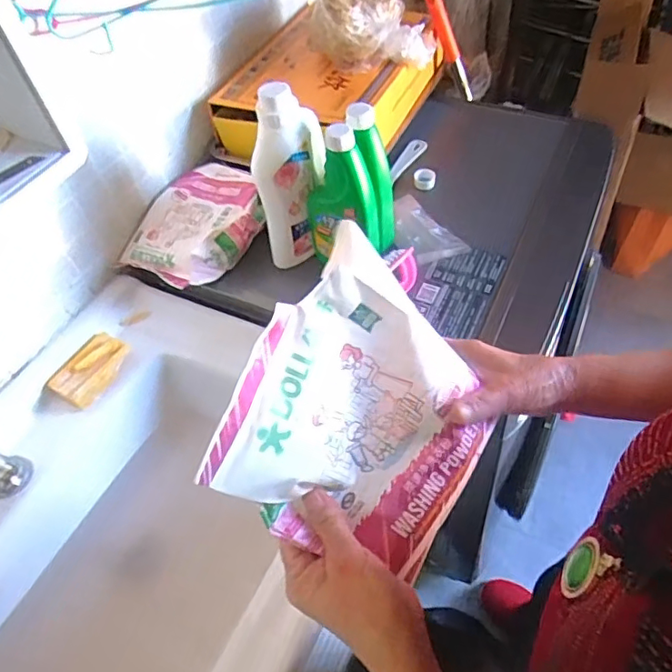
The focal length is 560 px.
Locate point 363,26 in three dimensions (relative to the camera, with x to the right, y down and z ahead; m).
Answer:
(0.042, -0.472, 0.821)

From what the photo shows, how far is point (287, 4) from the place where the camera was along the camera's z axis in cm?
102.0

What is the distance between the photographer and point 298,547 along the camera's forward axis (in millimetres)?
399

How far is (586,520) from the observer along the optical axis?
4.378 ft

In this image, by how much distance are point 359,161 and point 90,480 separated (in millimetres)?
526

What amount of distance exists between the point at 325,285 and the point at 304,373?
0.06m

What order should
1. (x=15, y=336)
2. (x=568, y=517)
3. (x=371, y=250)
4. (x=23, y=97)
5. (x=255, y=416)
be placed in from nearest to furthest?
(x=255, y=416), (x=371, y=250), (x=23, y=97), (x=15, y=336), (x=568, y=517)

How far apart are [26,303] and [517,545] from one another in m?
1.18

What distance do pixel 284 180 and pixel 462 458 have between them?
42.1 cm

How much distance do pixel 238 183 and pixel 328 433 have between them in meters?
0.55

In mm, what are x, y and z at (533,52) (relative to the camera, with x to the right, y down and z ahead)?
(719, -1032, 1920)

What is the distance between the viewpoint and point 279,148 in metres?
0.68

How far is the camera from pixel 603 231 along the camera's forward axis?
159.3cm

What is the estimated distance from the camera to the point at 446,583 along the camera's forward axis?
4.172 feet

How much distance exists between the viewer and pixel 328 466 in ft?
1.28

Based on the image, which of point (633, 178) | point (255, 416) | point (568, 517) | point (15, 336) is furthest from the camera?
point (633, 178)

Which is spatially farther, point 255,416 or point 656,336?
point 656,336

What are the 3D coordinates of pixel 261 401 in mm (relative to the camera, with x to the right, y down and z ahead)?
(-45, 39, 348)

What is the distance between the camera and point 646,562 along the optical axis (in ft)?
0.88

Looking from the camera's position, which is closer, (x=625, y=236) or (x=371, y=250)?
(x=371, y=250)

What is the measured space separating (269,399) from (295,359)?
30 millimetres

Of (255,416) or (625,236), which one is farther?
(625,236)

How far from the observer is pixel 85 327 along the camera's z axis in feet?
2.66
